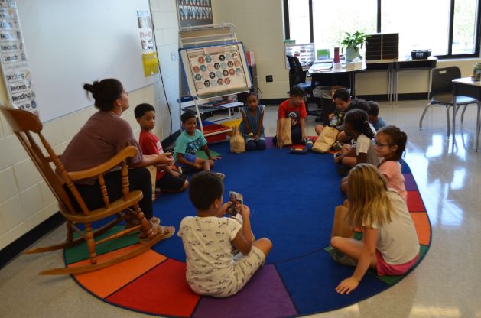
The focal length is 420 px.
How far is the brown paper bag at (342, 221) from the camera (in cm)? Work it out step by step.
Opposite edges: (346, 199), (347, 237)
Physical size: about 23.0 cm
Size in pixels = sqrt((347 - 346)^2 + (237 - 199)^2) = 38 px
Depth = focal length * physical size / size in pixels = 420 * 23.0 / 38 = 254.2 cm
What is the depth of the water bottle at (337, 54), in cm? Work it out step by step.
Opposite edges: (336, 47), (336, 62)
Physical size: about 23.9 cm
Size in pixels = 62 - 47 = 15 px
Depth = focal length * physical size / size in pixels = 420 * 23.9 / 15 = 669.2 cm
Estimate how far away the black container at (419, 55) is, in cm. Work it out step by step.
Opposite edges: (410, 54), (431, 54)
Physical size: about 32.7 cm
Size in pixels = 431 - 410 = 21 px
Depth = focal length * physical size / size in pixels = 420 * 32.7 / 21 = 654.0 cm
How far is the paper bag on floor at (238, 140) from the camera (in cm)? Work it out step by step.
Opposite edges: (236, 126), (237, 153)
Physical size: about 30.7 cm
Size in pixels = sqrt((237 - 236)^2 + (153 - 126)^2) = 27 px
Depth = focal length * physical size / size in pixels = 420 * 30.7 / 27 = 477.6 cm
